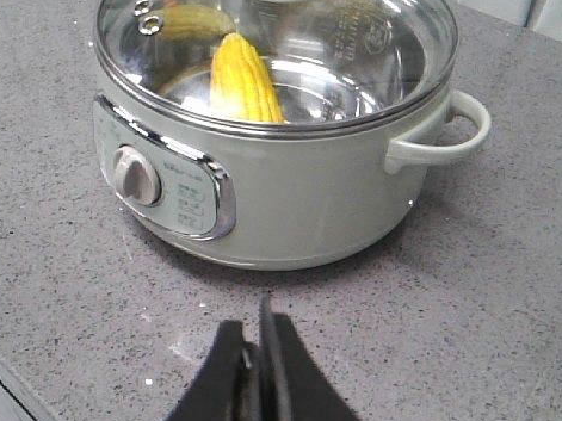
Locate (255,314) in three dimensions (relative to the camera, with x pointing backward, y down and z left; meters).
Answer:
(-0.396, 0.070, 0.017)

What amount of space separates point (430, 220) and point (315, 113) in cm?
12.3

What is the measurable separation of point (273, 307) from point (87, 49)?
1.222ft

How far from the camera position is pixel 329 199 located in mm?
352

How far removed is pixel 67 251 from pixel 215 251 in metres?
0.120

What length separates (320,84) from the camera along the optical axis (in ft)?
1.550

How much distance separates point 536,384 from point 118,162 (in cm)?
29.3

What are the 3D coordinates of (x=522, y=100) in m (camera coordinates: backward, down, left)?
(-0.593, -0.108, -0.235)

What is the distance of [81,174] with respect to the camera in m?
0.478

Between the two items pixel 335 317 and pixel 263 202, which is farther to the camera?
pixel 335 317

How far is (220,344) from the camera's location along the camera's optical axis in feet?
0.331

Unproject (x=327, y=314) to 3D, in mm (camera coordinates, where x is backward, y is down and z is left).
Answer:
(-401, 70, -31)

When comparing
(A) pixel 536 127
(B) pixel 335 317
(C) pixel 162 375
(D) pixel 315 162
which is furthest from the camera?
(A) pixel 536 127

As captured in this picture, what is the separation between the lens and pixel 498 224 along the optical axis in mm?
473

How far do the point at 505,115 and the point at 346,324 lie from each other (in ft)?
0.978

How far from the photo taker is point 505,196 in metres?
0.496

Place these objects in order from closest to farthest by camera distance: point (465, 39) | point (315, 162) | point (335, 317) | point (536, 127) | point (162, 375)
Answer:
point (315, 162) < point (162, 375) < point (335, 317) < point (536, 127) < point (465, 39)

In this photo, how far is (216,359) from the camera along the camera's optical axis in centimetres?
9.5

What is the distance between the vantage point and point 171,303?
39.7 centimetres

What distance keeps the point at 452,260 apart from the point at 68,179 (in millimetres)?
308

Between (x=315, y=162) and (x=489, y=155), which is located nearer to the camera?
(x=315, y=162)

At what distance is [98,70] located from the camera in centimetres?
36.5

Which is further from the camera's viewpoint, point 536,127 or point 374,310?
point 536,127
